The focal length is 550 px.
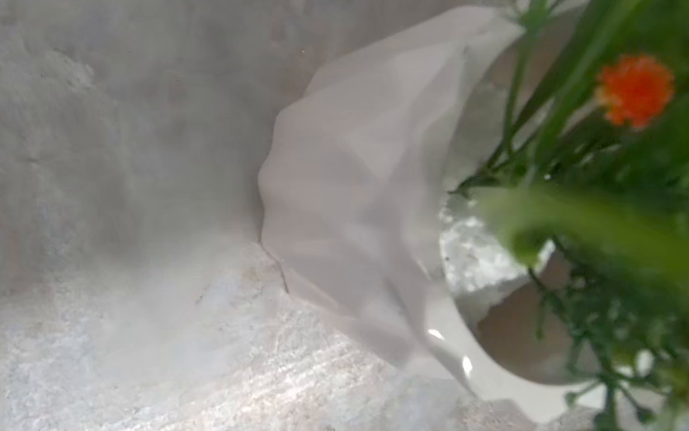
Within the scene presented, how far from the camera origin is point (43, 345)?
15.4 cm

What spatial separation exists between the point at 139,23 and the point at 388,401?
0.15 m

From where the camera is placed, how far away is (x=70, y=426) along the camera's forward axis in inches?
6.29

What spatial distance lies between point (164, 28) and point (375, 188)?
3.42 inches

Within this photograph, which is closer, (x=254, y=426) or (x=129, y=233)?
(x=129, y=233)

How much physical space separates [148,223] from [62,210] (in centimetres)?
2.7

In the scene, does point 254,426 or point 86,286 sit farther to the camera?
point 254,426

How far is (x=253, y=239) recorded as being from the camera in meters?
0.18

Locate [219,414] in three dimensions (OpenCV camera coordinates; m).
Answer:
(-0.043, 0.065, 0.184)

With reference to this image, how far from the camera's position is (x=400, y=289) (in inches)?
4.84

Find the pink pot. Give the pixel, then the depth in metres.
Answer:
(359,220), 0.132 metres

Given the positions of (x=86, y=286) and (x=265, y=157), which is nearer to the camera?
(x=86, y=286)

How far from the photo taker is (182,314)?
0.573ft

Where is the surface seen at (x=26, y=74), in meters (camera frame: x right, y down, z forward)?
(-0.092, -0.039, 0.146)

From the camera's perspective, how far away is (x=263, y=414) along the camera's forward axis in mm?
192

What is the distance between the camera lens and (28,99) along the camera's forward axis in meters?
0.15

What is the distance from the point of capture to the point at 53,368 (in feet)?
0.51

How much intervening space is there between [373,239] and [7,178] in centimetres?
10.7
